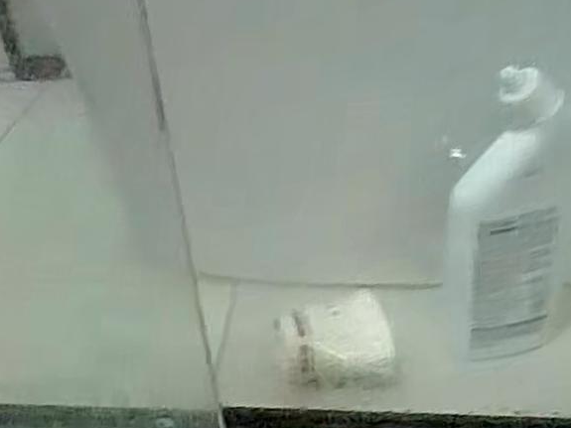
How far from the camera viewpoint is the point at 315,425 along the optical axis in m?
0.516

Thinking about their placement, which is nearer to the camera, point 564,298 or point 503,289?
point 503,289

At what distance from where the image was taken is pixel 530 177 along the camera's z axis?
513mm

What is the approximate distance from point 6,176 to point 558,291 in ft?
2.760

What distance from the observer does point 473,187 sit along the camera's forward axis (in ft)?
1.708

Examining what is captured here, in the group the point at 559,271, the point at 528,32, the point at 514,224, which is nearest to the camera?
the point at 528,32

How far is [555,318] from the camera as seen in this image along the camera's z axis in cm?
65.5

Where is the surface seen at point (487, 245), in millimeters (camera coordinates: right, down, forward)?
(152, 24, 548)

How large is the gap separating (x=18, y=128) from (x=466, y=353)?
72.8cm

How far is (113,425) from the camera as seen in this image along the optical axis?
1.693 feet

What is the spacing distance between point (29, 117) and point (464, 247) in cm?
70.0

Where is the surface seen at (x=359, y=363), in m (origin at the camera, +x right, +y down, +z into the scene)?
(0.061, 0.123, 0.590)

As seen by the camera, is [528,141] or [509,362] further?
[509,362]

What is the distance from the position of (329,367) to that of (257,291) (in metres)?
0.118

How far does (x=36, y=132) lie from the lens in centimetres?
102.9

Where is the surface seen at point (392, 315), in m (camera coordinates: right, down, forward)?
(0.099, 0.094, 0.668)

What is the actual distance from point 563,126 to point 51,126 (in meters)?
0.755

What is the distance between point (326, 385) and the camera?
0.605 m

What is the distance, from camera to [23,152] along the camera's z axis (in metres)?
1.082

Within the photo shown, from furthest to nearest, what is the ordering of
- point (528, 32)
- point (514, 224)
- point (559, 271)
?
point (559, 271) > point (514, 224) > point (528, 32)

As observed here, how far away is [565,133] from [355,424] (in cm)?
24.8

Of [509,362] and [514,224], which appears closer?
[514,224]

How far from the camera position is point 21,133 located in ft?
3.392
